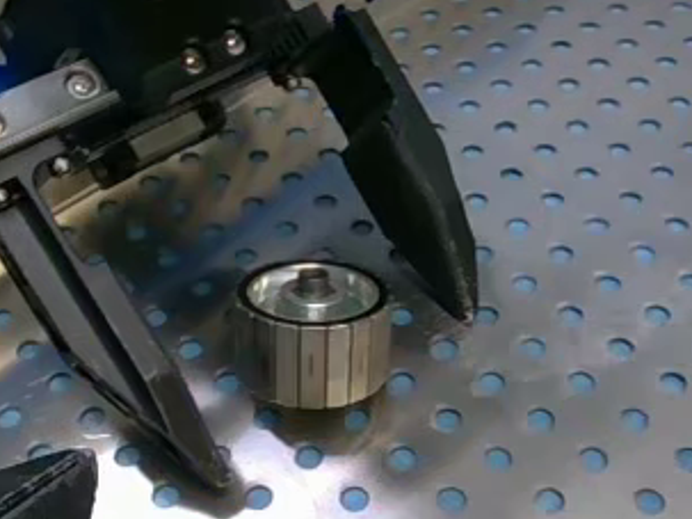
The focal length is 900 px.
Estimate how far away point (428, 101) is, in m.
0.282
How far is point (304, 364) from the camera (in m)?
0.195
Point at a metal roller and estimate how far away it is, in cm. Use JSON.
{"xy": [311, 323], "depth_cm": 19.1}
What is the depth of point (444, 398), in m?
0.215
